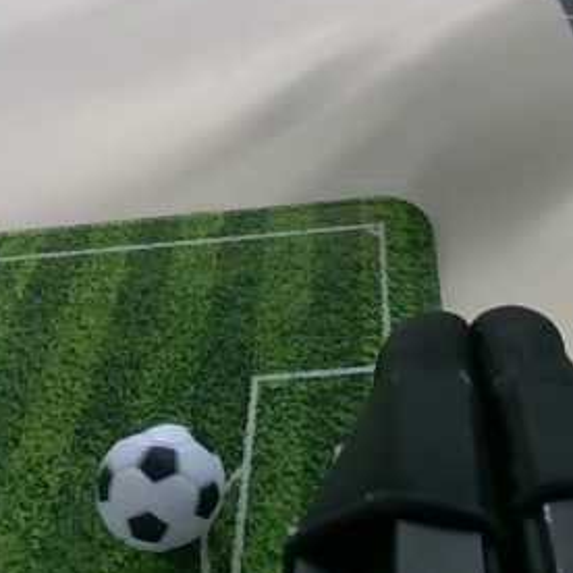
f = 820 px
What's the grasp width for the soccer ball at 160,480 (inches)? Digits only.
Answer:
0.9
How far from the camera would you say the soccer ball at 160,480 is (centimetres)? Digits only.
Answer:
15.3
